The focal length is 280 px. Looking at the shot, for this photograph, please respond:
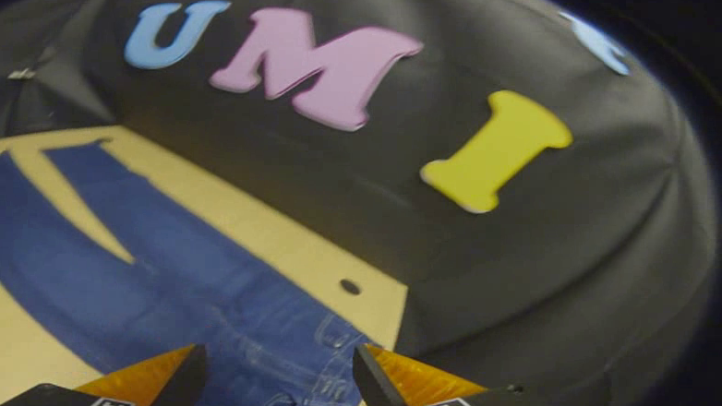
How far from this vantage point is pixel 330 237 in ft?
2.20

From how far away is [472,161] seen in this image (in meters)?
0.49

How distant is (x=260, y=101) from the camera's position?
1.706ft

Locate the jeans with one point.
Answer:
[168, 278]

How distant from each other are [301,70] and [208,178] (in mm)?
432

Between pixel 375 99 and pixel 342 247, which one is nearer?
pixel 375 99

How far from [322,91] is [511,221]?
46.7cm

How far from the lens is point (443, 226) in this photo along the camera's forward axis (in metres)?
0.57

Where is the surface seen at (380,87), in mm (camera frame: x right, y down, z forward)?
(53, -240, 462)

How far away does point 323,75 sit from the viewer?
47.0 cm

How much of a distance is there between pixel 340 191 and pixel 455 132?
289 millimetres

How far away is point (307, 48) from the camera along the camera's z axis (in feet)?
1.45

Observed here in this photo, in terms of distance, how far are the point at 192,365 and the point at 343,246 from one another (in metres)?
0.58

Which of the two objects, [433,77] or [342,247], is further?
[342,247]

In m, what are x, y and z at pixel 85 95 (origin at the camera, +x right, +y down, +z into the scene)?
(-0.920, -0.565, 0.542)

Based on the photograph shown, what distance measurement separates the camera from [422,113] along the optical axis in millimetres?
472

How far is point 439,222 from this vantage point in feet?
1.88
